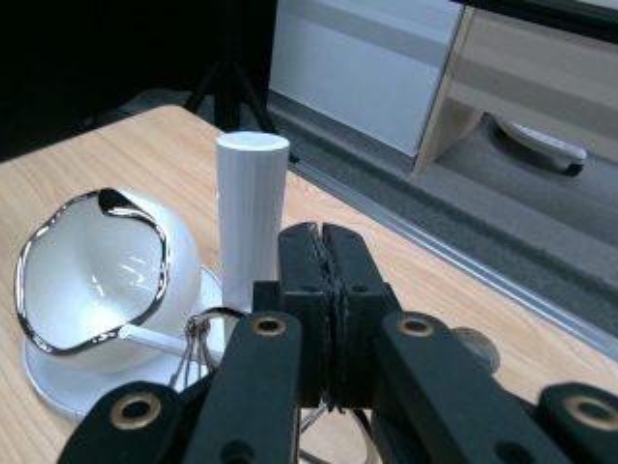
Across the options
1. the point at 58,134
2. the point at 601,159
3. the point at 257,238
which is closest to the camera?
the point at 257,238

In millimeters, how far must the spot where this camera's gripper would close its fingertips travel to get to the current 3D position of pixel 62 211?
277

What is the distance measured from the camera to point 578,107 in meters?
1.234

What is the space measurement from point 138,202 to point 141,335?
5.67 inches

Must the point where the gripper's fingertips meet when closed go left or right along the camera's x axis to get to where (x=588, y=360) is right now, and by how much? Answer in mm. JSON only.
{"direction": "right", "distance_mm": 249}

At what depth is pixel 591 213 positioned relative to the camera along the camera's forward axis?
159.8 centimetres

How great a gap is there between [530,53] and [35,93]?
1522 mm

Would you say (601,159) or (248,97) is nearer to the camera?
(248,97)

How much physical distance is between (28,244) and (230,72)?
1.404 meters

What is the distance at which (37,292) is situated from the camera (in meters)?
0.295

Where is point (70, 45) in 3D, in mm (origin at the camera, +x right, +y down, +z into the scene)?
(-774, -605, 1300)

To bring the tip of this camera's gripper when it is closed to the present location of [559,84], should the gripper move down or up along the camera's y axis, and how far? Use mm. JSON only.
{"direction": "up", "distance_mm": 426}

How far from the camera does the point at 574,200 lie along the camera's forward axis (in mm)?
1648

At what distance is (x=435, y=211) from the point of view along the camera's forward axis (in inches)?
59.52

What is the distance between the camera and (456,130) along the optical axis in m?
1.781

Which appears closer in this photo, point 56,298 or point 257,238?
point 257,238

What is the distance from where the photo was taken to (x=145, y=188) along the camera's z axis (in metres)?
0.499

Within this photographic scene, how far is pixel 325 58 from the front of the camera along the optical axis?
1.646 metres

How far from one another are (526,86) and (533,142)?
1.780 ft

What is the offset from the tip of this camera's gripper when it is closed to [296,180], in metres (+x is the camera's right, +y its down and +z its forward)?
(-0.018, -0.072, 0.430)

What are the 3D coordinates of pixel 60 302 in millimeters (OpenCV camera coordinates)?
(-194, 55, 313)

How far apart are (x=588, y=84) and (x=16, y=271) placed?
1397 millimetres

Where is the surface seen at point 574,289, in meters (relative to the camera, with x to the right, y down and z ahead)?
(0.793, 0.171, 1.311)

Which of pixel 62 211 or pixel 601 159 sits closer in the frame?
pixel 62 211

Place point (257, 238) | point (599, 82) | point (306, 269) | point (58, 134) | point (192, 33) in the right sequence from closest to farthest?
1. point (306, 269)
2. point (257, 238)
3. point (599, 82)
4. point (58, 134)
5. point (192, 33)

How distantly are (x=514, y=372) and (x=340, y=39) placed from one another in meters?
1.451

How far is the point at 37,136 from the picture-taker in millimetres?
1379
